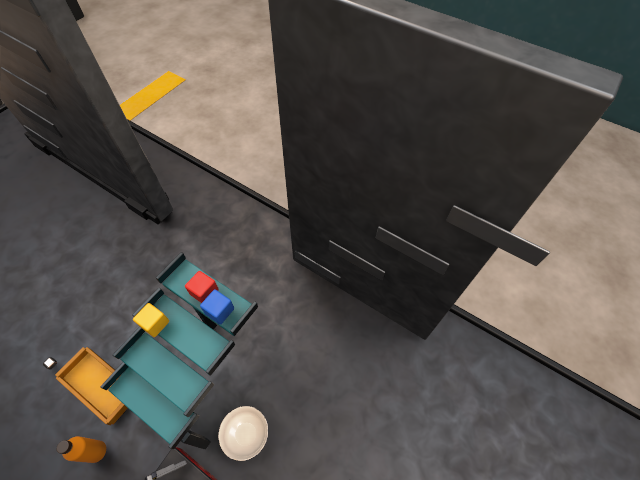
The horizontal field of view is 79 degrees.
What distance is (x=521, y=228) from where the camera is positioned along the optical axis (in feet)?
8.18

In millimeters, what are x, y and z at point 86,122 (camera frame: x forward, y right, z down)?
(1127, -675, -340)

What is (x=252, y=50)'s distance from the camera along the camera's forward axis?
3468 millimetres

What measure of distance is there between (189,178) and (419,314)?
1040 millimetres

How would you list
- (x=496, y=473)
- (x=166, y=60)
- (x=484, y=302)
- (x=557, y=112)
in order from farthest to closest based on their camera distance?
(x=166, y=60) → (x=484, y=302) → (x=496, y=473) → (x=557, y=112)

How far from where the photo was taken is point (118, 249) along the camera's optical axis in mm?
1398

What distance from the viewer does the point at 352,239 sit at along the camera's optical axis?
1037 mm

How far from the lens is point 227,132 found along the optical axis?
2.92m

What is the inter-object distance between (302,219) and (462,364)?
66.3 centimetres

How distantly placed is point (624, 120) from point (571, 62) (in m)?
3.26

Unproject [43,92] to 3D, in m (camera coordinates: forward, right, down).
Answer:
(1.130, -0.802, -0.428)

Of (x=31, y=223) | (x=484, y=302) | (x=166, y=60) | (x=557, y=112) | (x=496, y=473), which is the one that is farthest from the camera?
(x=166, y=60)

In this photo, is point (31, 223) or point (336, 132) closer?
point (336, 132)

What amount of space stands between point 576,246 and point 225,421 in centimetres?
234.5

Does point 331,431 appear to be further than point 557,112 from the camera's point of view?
Yes

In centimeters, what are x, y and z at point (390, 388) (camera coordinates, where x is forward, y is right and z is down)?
(115.8, 20.9, 44.1)

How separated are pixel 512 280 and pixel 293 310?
5.209ft

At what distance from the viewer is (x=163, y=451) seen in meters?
1.06

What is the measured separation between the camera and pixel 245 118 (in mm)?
3003

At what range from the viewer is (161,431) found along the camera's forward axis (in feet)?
2.94

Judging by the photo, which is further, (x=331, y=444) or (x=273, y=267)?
(x=273, y=267)

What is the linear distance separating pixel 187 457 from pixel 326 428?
0.38m

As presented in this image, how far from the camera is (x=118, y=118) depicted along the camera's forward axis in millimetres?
1090
